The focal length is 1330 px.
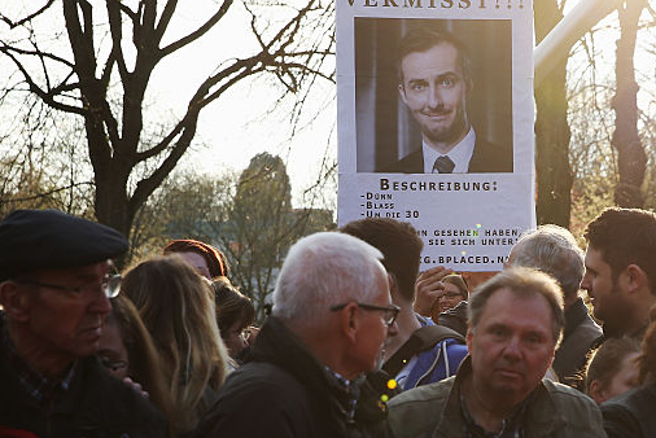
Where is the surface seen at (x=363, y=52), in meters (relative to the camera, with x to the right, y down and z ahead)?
(0.19, -0.88, 7.14)

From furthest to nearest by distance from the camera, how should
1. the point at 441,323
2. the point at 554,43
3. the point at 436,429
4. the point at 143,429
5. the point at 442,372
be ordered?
the point at 554,43 > the point at 441,323 > the point at 442,372 > the point at 436,429 > the point at 143,429

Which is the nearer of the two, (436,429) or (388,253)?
(436,429)

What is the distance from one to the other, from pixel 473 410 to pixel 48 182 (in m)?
16.5

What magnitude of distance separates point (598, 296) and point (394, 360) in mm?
1100

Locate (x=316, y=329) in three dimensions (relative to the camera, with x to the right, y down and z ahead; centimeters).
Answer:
(-3, 31, 374)

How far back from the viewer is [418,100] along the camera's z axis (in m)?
7.07

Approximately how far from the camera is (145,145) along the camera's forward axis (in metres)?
16.8

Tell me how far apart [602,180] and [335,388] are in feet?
81.1

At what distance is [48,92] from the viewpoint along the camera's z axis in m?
15.3

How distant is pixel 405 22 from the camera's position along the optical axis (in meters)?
7.18

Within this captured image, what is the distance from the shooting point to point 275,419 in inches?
136

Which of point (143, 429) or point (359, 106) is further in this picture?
point (359, 106)

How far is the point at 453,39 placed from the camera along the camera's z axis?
23.6ft

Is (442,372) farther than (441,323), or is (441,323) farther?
(441,323)

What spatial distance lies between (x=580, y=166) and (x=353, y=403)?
27012mm

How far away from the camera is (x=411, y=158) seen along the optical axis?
6975 millimetres

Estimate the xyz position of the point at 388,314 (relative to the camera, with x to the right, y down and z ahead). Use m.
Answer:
(0.17, 0.27, 3.80)

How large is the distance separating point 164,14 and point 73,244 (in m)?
12.0

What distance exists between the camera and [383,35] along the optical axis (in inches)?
282

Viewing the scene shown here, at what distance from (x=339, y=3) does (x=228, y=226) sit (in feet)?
128

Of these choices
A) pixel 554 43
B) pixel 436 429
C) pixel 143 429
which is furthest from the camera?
pixel 554 43

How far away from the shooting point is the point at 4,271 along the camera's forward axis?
11.0ft
